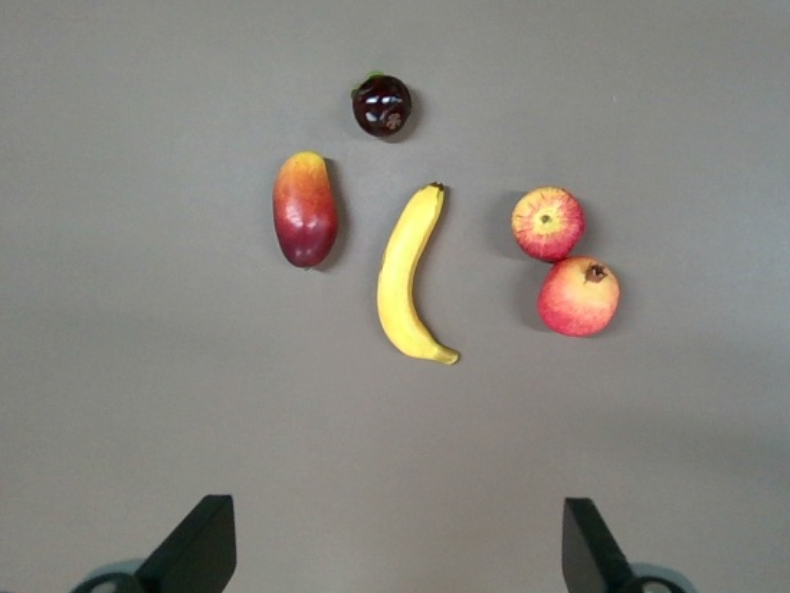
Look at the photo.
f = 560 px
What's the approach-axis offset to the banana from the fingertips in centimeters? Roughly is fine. ~43 cm
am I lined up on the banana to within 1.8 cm No
